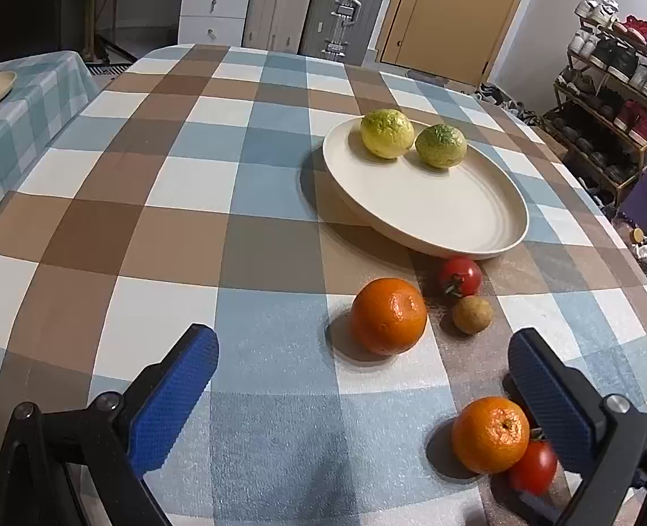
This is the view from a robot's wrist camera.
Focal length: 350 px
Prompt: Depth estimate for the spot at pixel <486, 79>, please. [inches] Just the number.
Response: 90.7

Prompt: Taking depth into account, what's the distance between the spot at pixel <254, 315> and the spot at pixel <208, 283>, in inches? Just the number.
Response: 1.4

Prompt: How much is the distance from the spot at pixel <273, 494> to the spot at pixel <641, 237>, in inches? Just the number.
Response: 39.2

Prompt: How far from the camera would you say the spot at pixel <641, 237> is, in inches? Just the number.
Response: 24.8

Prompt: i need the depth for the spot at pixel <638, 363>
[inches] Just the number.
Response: 8.6

